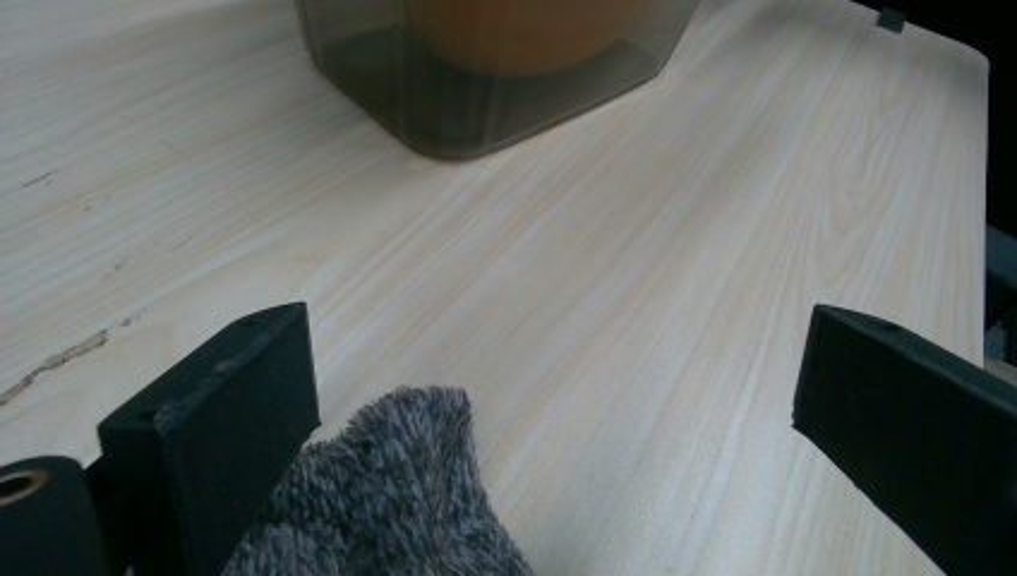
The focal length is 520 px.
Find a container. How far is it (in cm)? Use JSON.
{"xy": [468, 73], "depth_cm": 21.1}
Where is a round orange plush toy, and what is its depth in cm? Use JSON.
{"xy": [500, 37], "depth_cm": 20.2}
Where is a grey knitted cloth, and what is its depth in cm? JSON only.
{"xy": [375, 510], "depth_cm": 11.7}
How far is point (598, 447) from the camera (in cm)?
16.6
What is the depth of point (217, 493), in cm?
6.3
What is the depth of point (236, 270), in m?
0.188
